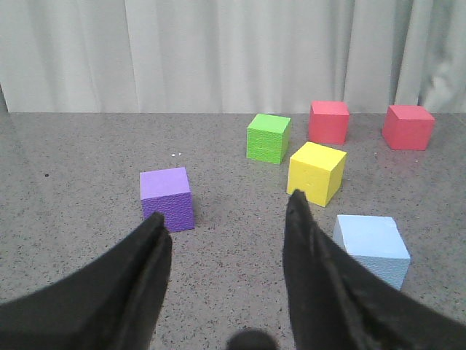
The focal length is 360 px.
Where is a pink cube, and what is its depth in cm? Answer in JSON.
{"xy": [408, 127], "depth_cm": 61.8}
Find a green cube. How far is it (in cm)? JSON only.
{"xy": [269, 130], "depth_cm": 57.8}
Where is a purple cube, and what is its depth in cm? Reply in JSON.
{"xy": [165, 191], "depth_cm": 43.8}
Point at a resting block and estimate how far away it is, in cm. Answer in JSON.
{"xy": [371, 238], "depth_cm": 36.8}
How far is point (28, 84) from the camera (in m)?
0.767
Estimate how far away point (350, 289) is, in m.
0.075
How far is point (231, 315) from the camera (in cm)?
36.0
